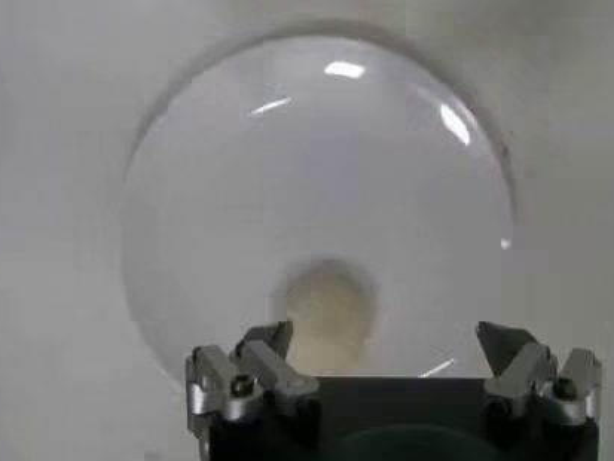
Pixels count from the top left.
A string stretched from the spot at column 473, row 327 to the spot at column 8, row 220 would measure 15.2 in.
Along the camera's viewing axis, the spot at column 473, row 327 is 16.4 in out.
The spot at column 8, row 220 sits 15.8 in from the camera.
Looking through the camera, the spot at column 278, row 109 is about 15.6 in away.
